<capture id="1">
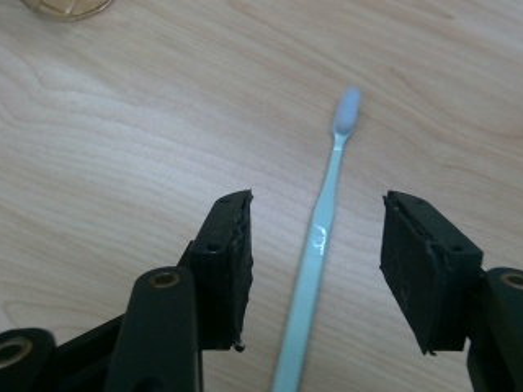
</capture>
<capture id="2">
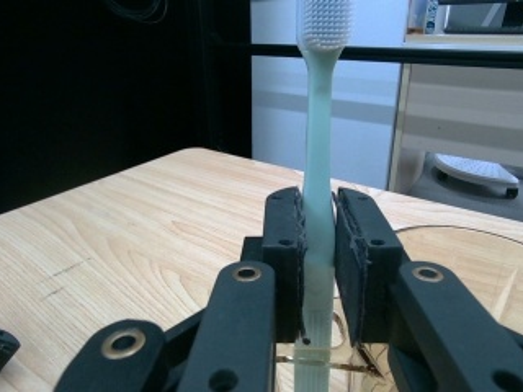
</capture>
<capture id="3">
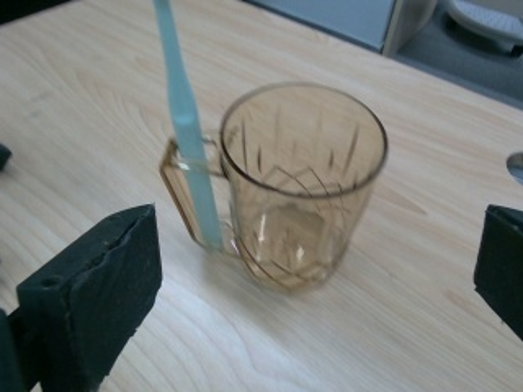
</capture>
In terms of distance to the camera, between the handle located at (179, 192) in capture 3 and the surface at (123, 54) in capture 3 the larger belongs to the surface at (123, 54) in capture 3.
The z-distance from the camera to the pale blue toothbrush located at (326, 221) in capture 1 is 20.1cm.
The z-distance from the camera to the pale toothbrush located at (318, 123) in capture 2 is 9.8cm.
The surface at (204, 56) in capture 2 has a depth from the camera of 142.8cm.
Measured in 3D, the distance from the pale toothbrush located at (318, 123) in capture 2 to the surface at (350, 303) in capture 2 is 4.8cm.
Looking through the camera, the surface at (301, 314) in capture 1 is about 18.8cm away.
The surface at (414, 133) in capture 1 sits 21.6cm from the camera.
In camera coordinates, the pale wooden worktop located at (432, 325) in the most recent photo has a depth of 20.6cm.
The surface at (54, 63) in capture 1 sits 23.0cm from the camera.
